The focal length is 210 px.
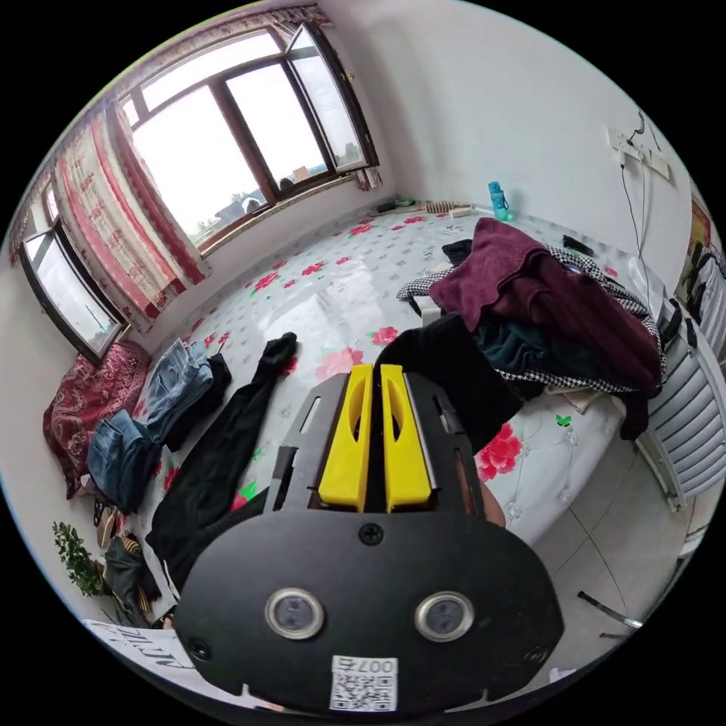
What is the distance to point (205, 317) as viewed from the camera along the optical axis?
1337mm

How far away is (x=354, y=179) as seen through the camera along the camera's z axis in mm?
1376

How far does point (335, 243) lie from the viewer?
1.334 metres

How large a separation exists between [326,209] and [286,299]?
1.103 meters

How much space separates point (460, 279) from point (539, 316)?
0.910 feet

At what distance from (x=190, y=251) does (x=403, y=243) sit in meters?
1.498

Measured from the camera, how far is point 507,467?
12.96 inches

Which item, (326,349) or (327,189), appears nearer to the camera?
(326,349)

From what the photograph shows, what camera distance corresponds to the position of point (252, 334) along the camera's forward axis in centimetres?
90.5

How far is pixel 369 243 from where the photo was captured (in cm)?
115.2

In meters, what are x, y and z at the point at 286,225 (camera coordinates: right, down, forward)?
(-0.620, -1.163, 1.415)

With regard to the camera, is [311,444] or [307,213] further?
[307,213]

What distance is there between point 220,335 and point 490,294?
127.5 centimetres

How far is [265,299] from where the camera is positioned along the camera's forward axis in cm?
109.7

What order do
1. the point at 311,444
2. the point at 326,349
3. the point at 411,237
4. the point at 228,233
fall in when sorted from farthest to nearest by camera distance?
the point at 228,233 > the point at 411,237 > the point at 326,349 > the point at 311,444

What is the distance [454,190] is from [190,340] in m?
2.159

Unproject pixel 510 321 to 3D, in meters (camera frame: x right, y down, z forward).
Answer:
(0.328, -0.109, 0.404)

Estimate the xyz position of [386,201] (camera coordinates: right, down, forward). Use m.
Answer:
(0.209, -1.597, 1.636)

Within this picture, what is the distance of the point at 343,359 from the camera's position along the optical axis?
629mm

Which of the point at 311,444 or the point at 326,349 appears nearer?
the point at 311,444

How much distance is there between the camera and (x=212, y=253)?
4.066 ft

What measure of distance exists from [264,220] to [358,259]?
95.9 centimetres

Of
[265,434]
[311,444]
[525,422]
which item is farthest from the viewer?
[265,434]
